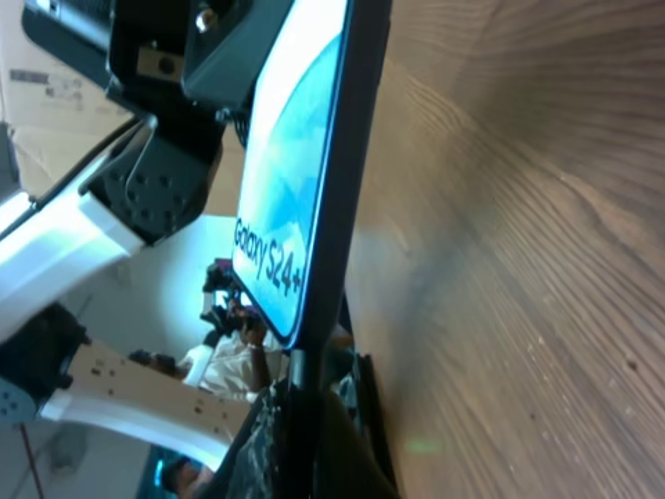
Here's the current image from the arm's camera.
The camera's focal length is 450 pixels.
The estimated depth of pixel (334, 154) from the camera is 7.1 centimeters.
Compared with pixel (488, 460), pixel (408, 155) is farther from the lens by 23.0 centimeters.
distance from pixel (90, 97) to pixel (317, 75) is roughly 90.2 centimeters
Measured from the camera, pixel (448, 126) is 39.8 centimeters away.
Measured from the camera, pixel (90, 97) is 81.7 centimeters away.
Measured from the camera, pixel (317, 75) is 7.8 centimeters away.
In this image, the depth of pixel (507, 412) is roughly 26.7 centimeters.
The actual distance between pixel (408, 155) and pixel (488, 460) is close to 33.0 centimeters.
